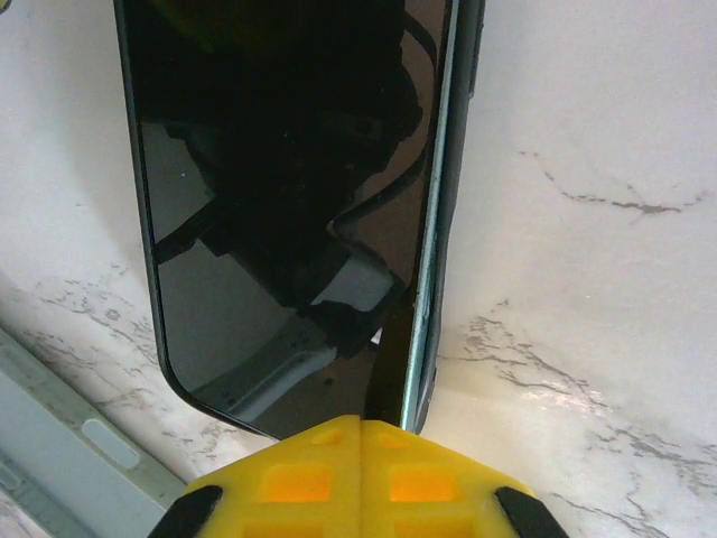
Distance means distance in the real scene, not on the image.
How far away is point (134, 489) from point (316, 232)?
126 millimetres

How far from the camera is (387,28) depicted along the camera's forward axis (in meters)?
0.073

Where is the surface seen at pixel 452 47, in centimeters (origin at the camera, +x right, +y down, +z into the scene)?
(1.5, -3.7, 7.2)

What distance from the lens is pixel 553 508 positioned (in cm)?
10.5

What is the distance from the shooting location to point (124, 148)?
0.369ft

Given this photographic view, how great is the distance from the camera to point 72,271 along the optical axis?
13.6 centimetres

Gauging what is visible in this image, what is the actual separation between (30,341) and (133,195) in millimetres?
82

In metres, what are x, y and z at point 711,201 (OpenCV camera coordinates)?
(0.060, -0.012, 0.074)

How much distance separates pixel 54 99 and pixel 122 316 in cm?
6.3

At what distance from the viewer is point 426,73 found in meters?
0.073

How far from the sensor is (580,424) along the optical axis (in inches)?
3.77

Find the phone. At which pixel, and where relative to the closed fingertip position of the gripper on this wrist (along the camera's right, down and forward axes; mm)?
(291, 191), offset (-14, -52, -5)

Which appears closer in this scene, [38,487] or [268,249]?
[268,249]

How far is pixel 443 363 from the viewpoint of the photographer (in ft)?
0.335

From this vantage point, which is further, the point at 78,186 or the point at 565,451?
the point at 78,186

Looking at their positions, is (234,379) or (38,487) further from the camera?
(38,487)

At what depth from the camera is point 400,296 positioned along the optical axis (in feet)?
0.285

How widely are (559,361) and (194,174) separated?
88mm
